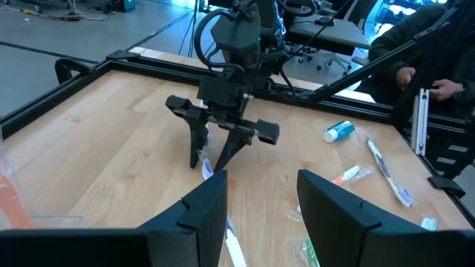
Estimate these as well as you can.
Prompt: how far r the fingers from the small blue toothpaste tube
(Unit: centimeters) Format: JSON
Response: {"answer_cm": 44.3}

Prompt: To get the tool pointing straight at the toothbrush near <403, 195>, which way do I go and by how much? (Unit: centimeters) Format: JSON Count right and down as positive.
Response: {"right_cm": 25.1, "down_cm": 16.4}

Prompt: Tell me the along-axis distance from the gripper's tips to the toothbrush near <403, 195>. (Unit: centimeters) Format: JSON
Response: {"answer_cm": 23.0}

